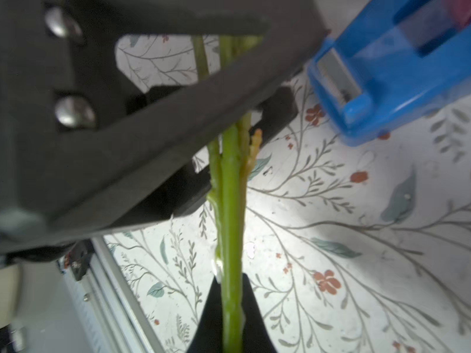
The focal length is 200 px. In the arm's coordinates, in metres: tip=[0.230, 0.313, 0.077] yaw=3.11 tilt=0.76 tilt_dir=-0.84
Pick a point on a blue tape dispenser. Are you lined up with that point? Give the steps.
Blue tape dispenser: at (417, 53)
Where the gripper would land if lowered straight down: (279, 250)
Error right in the image: about 0.074 m
Error up in the image: about 0.097 m
Image right, in the arm's axes = (cos(yaw), sin(yaw)) = (cos(3.11), sin(3.11)) = (-1.000, 0.032)
Image up, in the arm's axes = (-sin(yaw), cos(yaw)) = (-0.032, -1.000)
Move = error right * image right + error up * image up = 0.074 * (-1.000, 0.032) + 0.097 * (-0.032, -1.000) = (-0.077, -0.095) m
New position = tip + move = (0.230, 0.313) + (-0.077, -0.095) = (0.153, 0.218) m
Distance to move = sqrt((-0.077)^2 + (-0.095)^2) = 0.122 m
Lined up (within 0.02 m)? 0.122 >= 0.02, so no
